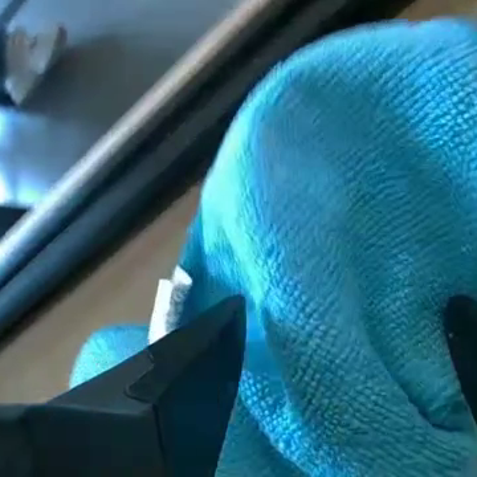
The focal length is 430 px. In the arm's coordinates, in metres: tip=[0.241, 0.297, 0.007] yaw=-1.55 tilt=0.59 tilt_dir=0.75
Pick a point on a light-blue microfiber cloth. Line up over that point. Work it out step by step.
Light-blue microfiber cloth: at (382, 199)
Where the gripper would land: (344, 316)
Error right in the image ≈ 0.014 m
Error up in the image ≈ 0.027 m
Image right, in the arm's axes = (cos(yaw), sin(yaw)) = (cos(-1.55), sin(-1.55)) = (0.021, -1.000)
Image up, in the arm's axes = (-sin(yaw), cos(yaw)) = (1.000, 0.021)
Move = error right × image right + error up × image up = 0.014 × (0.021, -1.000) + 0.027 × (1.000, 0.021) = (0.027, -0.013) m
Target = tip + move = (0.241, 0.297) + (0.027, -0.013) = (0.268, 0.284) m
Length of the move = √(0.027² + (-0.013)²) = 0.030 m
Already lined up (within 0.02 m)? 0.030 ≥ 0.02, so no
